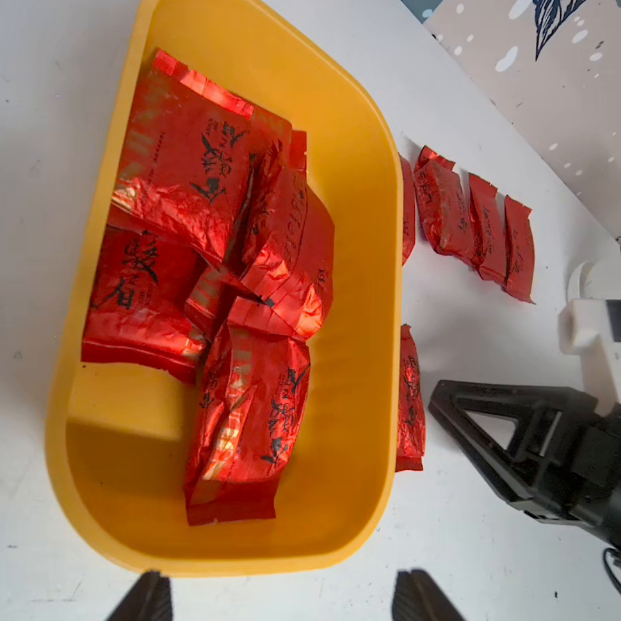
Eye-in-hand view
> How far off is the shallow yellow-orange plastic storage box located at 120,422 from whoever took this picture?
The depth of the shallow yellow-orange plastic storage box located at 120,422 is 207 millimetres.
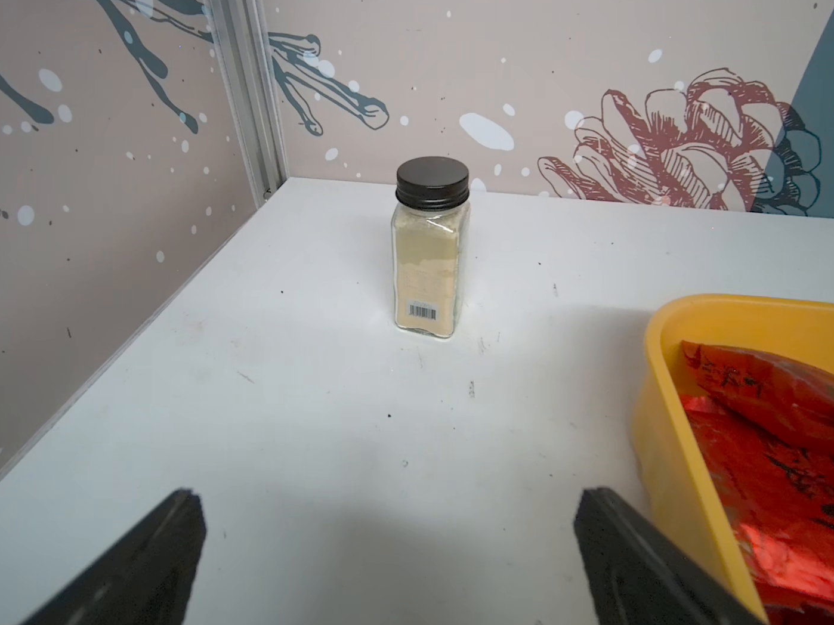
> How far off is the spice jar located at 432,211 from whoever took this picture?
The depth of the spice jar located at 432,211 is 220 millimetres.
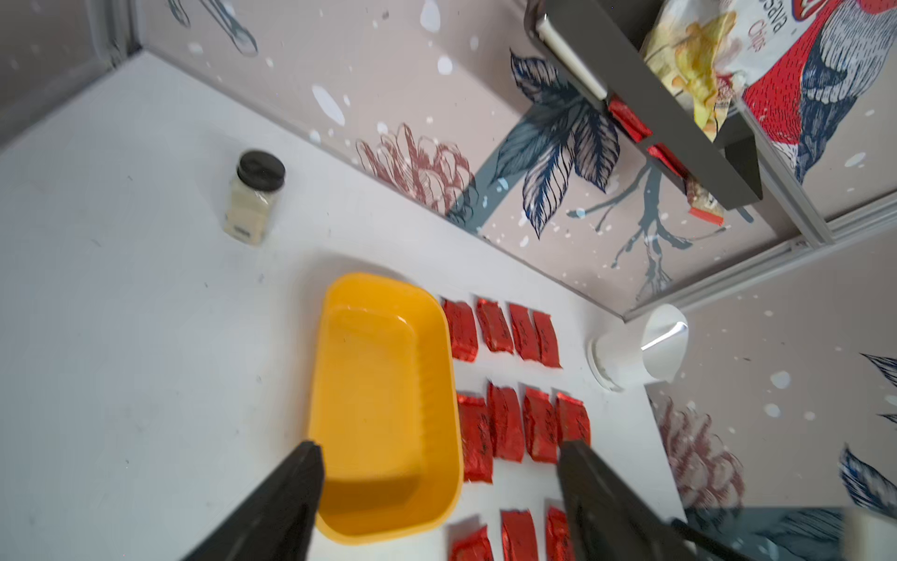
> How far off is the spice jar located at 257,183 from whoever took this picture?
The depth of the spice jar located at 257,183 is 313 millimetres.
